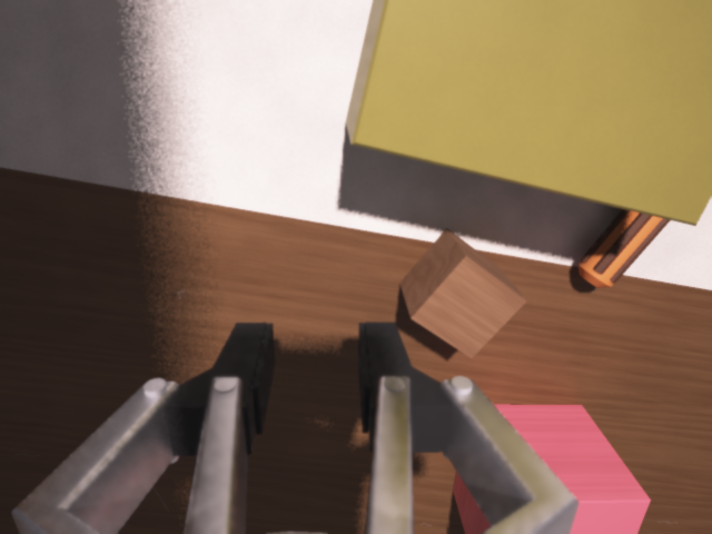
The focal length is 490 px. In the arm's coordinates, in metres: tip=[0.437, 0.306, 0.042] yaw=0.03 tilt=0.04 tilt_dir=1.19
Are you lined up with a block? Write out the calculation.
Block: at (460, 294)
Going straight down, the gripper lands at: (319, 268)
Offset right in the picture ≈ 0.047 m
Offset up in the picture ≈ 0.003 m
Picture right, in the arm's axes = (cos(yaw), sin(yaw)) = (cos(0.03), sin(0.03)) = (1.000, 0.030)
Picture up, in the arm's axes = (-sin(yaw), cos(yaw)) = (-0.030, 1.000)
Move = offset right × picture right + offset up × picture up = 0.047 × (1.000, 0.030) + 0.003 × (-0.030, 1.000) = (0.047, 0.004) m
Target = tip + move = (0.437, 0.306) + (0.047, 0.004) = (0.484, 0.310) m
Length of the move = √(0.047² + 0.004²) = 0.047 m
Lined up (within 0.02 m)? 0.047 ≥ 0.02, so no
